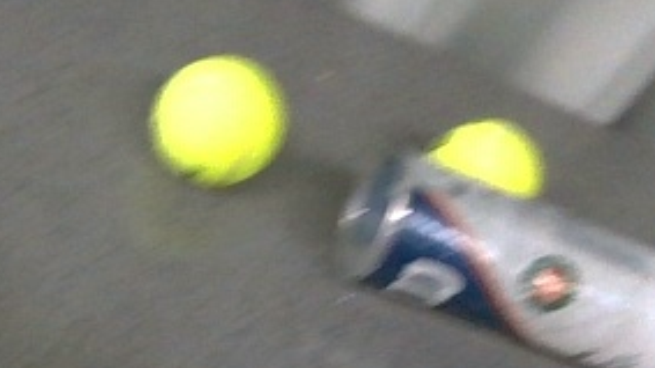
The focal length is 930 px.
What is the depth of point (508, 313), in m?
0.479
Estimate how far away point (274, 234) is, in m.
0.496
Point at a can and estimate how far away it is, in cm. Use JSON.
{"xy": [630, 311], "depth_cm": 48.6}
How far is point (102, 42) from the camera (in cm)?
54.2
